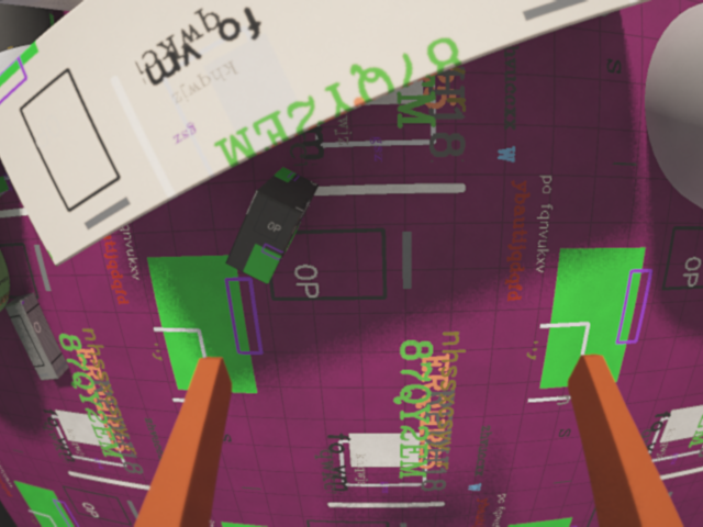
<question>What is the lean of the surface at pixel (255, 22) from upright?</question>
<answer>About 90°</answer>
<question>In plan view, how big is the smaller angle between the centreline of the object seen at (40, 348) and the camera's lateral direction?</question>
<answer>About 77°</answer>
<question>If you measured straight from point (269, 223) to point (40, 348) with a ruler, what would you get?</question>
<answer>About 212mm</answer>
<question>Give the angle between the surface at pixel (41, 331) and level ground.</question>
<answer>About 89°</answer>
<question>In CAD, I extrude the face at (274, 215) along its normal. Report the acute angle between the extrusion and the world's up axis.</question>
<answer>About 0°</answer>
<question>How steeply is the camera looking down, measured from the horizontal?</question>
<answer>About 68°</answer>
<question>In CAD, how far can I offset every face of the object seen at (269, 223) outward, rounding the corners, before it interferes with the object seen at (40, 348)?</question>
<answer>About 174mm</answer>
